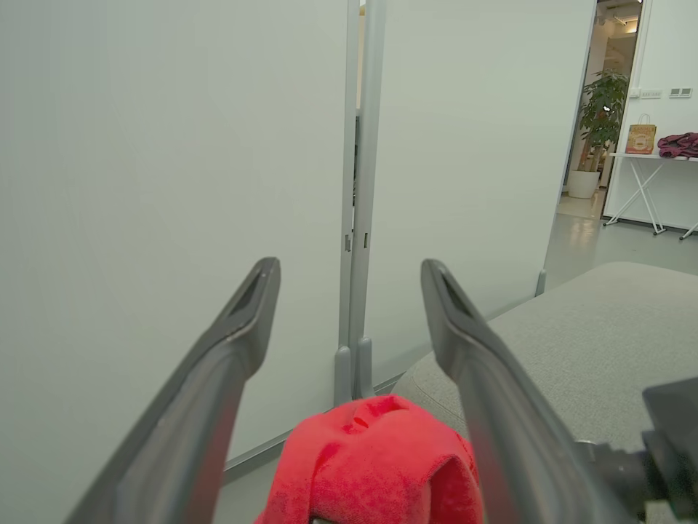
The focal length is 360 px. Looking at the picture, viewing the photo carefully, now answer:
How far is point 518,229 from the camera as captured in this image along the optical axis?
3.886ft

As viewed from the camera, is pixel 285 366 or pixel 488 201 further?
pixel 488 201

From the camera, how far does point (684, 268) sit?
7.978 ft

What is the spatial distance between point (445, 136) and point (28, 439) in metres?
0.940

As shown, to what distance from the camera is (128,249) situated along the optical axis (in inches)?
18.90

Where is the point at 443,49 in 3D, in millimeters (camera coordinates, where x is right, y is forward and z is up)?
(206, 756, 464)

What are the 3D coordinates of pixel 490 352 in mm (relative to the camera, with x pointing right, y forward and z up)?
(30, 76, -19)

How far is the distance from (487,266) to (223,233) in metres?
0.845

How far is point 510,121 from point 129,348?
41.21 inches

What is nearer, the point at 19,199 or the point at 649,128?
the point at 19,199

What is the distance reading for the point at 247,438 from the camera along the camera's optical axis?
70.7 centimetres

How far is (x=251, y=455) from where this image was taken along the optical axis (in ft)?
2.376

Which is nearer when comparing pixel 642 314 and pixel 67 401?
pixel 67 401

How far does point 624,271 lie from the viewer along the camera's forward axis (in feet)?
3.437

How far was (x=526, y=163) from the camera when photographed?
43.45 inches

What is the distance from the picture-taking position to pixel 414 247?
882mm

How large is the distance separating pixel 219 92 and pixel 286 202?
202 millimetres
